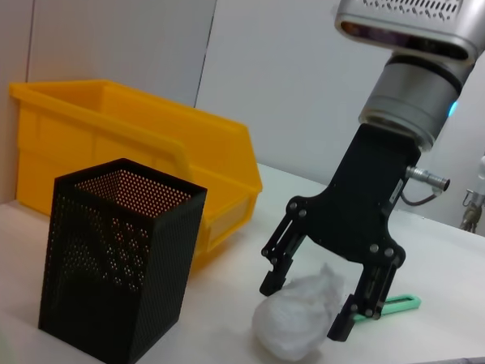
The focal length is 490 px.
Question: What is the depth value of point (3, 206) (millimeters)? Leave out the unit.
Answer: 485

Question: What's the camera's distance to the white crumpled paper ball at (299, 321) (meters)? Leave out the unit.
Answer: 0.336

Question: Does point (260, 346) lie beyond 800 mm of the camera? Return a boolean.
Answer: False

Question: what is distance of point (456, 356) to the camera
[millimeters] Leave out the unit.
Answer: 422

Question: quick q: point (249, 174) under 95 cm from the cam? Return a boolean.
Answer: True

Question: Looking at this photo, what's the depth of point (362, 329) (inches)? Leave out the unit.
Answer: 16.8

